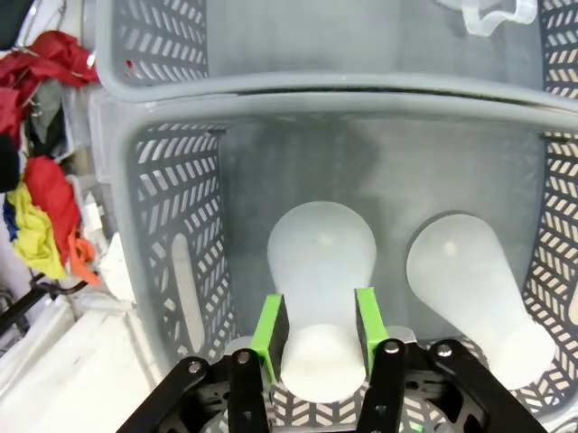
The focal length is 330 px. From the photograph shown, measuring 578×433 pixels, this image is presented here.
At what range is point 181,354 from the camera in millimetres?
179

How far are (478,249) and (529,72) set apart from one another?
161mm

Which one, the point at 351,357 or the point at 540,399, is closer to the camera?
the point at 351,357

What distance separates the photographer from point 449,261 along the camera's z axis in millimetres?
214

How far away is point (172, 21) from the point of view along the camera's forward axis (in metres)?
0.167

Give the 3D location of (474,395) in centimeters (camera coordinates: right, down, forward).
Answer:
(5.3, 5.0, 7.5)

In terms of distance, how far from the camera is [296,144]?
0.787 ft

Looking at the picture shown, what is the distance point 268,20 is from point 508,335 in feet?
0.838

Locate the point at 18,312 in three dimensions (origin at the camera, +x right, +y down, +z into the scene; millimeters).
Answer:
(-1225, 408, 1064)

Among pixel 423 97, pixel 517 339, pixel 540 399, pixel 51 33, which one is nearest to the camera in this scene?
pixel 423 97

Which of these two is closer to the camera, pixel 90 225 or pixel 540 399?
pixel 540 399

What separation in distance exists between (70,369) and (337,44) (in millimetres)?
1389

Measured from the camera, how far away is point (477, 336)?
0.168 metres

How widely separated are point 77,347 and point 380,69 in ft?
4.934

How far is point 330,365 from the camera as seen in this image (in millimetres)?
124

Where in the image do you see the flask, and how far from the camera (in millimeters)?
[321, 256], 197 millimeters

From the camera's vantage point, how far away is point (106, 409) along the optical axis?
1035 mm

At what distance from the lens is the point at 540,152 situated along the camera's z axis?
224 millimetres
